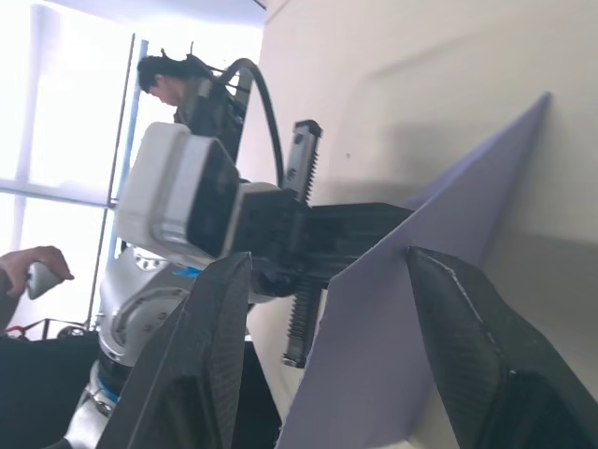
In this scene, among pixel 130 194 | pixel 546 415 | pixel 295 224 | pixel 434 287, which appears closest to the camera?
pixel 546 415

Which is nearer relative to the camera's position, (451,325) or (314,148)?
(451,325)

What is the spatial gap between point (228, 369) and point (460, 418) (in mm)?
45

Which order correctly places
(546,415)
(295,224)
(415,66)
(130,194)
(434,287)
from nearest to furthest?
(546,415) → (434,287) → (130,194) → (295,224) → (415,66)

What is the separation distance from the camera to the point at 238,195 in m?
0.152

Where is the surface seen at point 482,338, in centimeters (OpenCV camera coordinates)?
(3.1, 2.0, 6.1)

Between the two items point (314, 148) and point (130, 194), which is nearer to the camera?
point (130, 194)

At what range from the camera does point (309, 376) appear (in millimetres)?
92

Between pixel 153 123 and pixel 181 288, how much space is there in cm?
14.1

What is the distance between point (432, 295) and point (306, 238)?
0.084 m

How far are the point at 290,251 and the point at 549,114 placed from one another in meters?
0.114

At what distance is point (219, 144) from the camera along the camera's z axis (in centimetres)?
12.6

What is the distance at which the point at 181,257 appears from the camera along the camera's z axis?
0.471 feet

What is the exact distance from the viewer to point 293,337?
169mm

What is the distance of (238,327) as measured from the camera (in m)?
0.078

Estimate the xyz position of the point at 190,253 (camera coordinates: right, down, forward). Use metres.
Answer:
(-0.040, 0.011, 0.133)

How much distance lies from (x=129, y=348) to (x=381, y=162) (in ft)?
0.661

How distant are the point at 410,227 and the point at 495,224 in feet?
0.212

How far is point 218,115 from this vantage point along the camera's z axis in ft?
0.478

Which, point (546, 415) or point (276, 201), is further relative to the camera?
point (276, 201)

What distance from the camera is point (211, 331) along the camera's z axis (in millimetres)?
62

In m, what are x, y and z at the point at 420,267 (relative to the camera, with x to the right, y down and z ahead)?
(0.030, 0.011, 0.089)

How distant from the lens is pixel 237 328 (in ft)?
0.257
